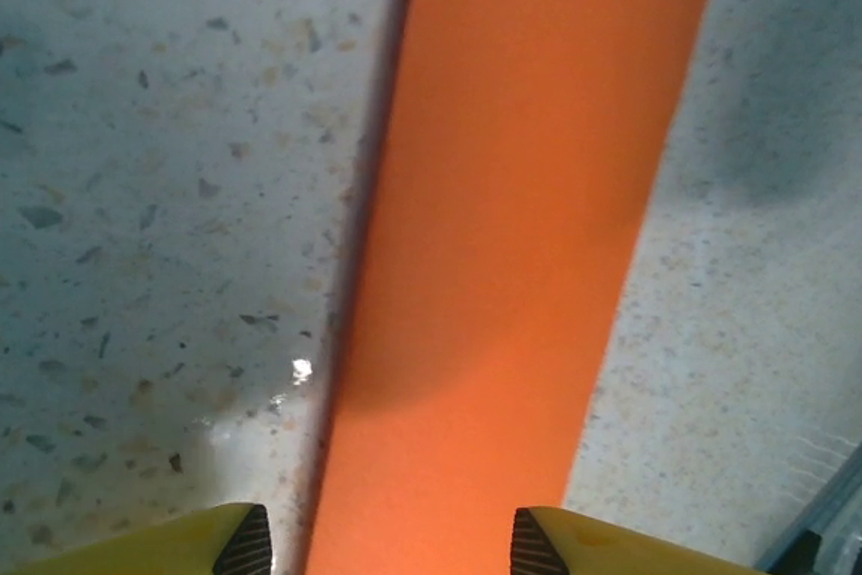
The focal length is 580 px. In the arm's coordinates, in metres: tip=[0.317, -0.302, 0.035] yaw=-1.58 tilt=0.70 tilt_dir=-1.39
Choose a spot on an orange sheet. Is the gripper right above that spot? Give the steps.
Orange sheet: pixel (540, 72)
Going straight down, the gripper lands at: (313, 467)
Offset right in the image: about 0.054 m
Offset up in the image: about 0.071 m
Image right, in the arm's axes = (cos(yaw), sin(yaw)) = (cos(-1.58), sin(-1.58)) = (-0.009, -1.000)
Image up, in the arm's axes = (-sin(yaw), cos(yaw)) = (1.000, -0.009)
Move = offset right * image right + offset up * image up = 0.054 * (-0.009, -1.000) + 0.071 * (1.000, -0.009) = (0.071, -0.055) m
Target = tip + move = (0.317, -0.302) + (0.071, -0.055) = (0.388, -0.357) m
Distance to move = sqrt(0.071^2 + (-0.055)^2) = 0.090 m
Lined up (within 0.02 m)? 0.090 >= 0.02, so no
